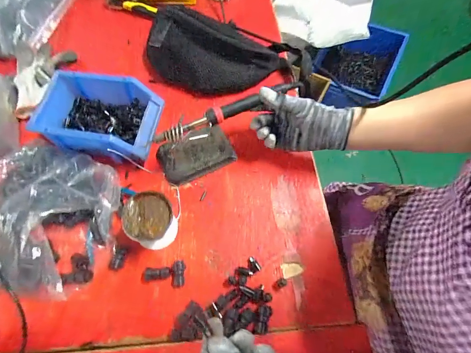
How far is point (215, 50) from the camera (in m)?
0.454
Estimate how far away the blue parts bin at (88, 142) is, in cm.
45.2
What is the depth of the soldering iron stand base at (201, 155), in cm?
45.6
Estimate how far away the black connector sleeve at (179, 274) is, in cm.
38.6
